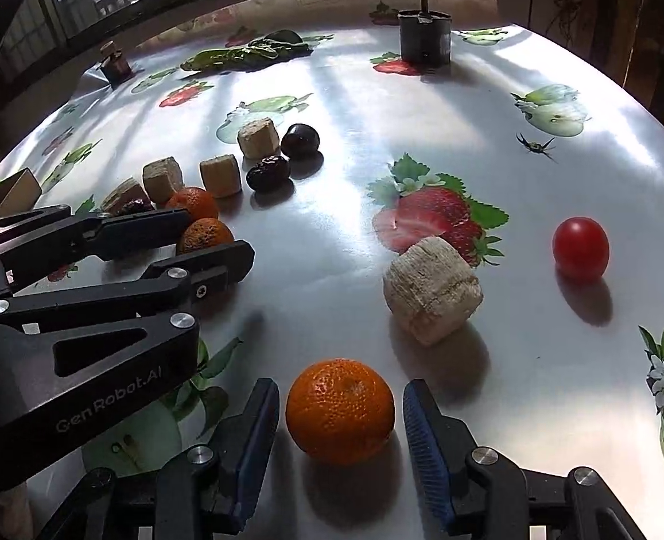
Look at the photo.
**Question:** Where in the image do you see the red cherry tomato, and how far from the camera (in cm)?
**Answer:** (579, 248), 12.9 cm

**Question:** What distance separates the surface at (535, 457) from the camera? Tell me briefly.
**Answer:** Estimated at 9.9 cm.

